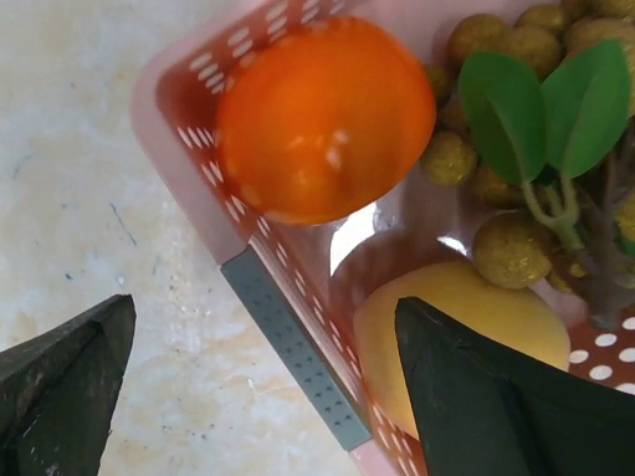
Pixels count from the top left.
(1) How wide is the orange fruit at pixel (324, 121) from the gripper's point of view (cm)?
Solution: About 7.6 centimetres across.
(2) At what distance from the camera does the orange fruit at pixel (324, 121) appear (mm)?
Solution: 150 millimetres from the camera.
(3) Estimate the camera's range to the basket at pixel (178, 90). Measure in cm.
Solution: About 15.9 centimetres.
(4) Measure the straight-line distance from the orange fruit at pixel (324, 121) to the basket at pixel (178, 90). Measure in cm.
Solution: Roughly 5.0 centimetres.
